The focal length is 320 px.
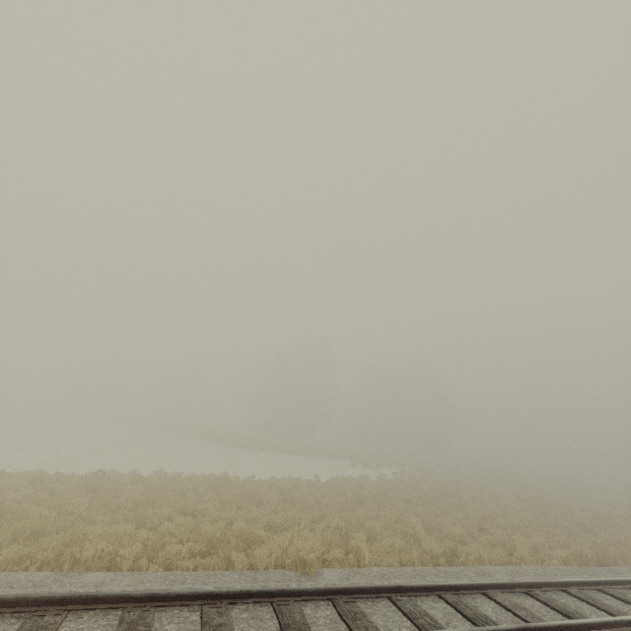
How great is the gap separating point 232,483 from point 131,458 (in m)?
13.9

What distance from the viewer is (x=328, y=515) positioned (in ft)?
40.8

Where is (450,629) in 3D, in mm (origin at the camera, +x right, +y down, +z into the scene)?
(2241, 5229, 5254)

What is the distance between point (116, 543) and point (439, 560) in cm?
923

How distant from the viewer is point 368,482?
2233cm

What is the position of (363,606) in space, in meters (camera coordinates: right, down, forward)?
(0.92, 5.60, 6.06)

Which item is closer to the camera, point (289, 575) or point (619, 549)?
point (289, 575)

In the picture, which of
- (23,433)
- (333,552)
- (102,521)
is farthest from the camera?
(23,433)

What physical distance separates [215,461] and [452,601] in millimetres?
26244

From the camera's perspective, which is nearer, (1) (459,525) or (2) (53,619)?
(2) (53,619)

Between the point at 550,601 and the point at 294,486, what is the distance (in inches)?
526

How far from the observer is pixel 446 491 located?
22391 mm

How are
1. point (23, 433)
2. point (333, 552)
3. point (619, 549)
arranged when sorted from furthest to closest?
point (23, 433)
point (619, 549)
point (333, 552)

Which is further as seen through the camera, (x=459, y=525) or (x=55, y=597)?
(x=459, y=525)

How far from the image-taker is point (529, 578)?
8.42 m

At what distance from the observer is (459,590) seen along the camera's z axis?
6.98 meters

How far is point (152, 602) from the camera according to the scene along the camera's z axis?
526cm
